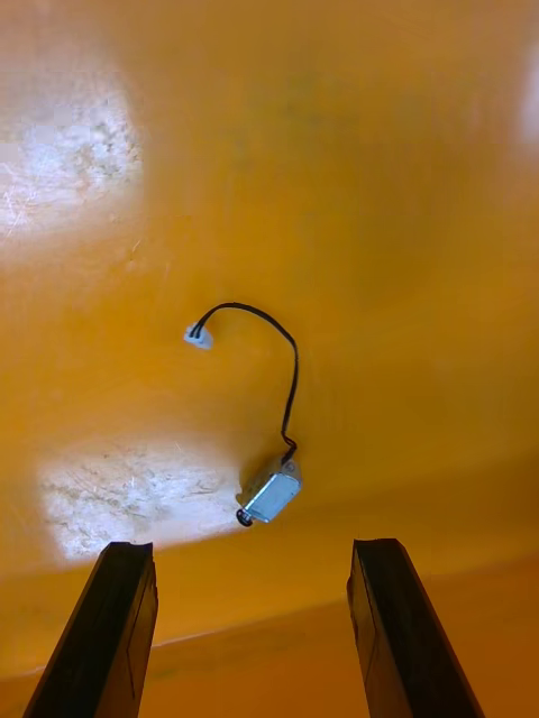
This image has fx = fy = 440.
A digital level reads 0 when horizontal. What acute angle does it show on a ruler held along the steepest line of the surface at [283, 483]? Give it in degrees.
4

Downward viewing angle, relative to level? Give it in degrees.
66

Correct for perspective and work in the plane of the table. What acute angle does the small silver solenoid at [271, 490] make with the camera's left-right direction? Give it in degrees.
51

